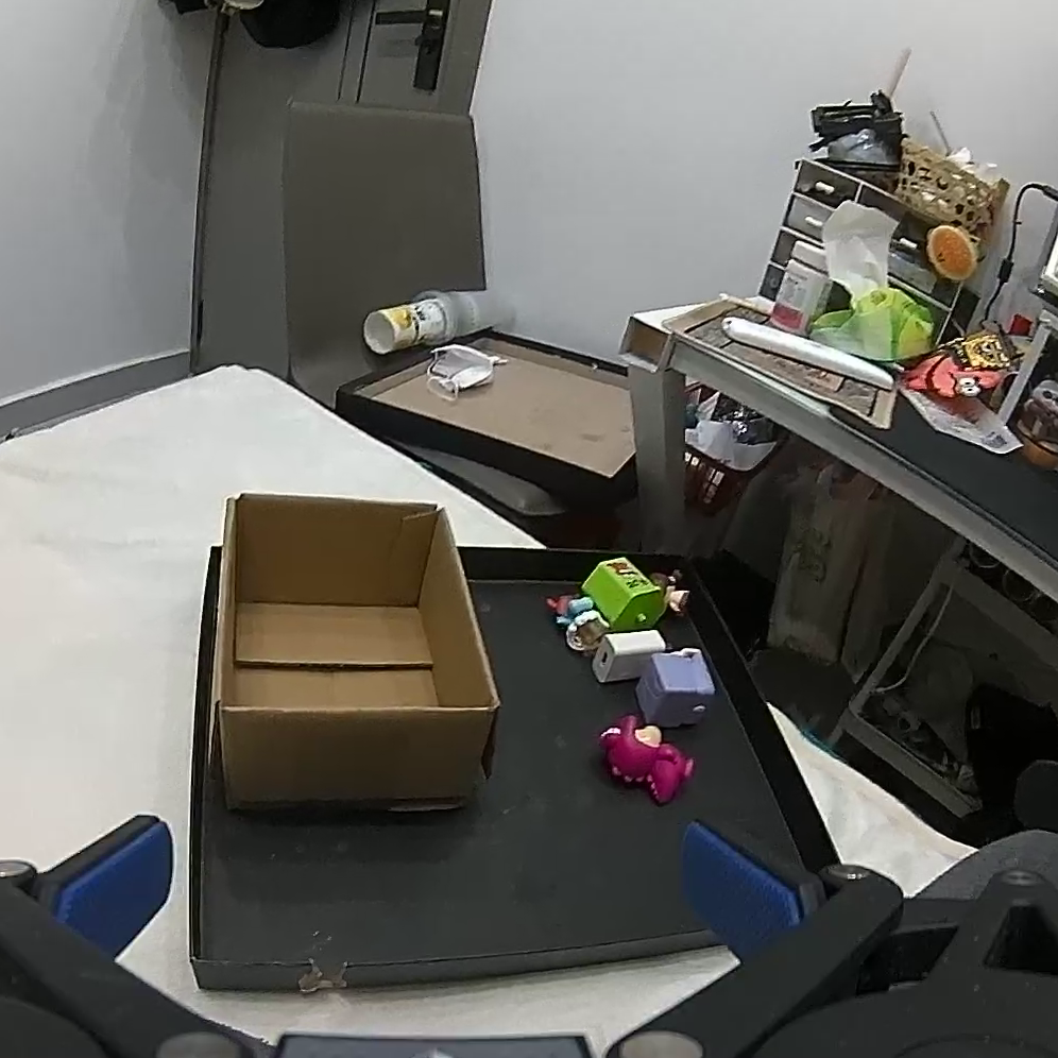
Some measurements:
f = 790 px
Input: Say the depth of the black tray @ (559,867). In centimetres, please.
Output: approx. 45.6 cm
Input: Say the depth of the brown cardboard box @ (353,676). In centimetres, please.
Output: approx. 53.1 cm
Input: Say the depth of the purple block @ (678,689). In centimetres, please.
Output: approx. 52.5 cm
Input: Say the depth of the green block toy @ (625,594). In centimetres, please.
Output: approx. 58.4 cm
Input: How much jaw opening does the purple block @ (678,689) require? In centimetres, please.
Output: approx. 5.6 cm
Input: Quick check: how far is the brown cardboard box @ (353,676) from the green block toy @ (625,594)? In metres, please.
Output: approx. 0.214 m
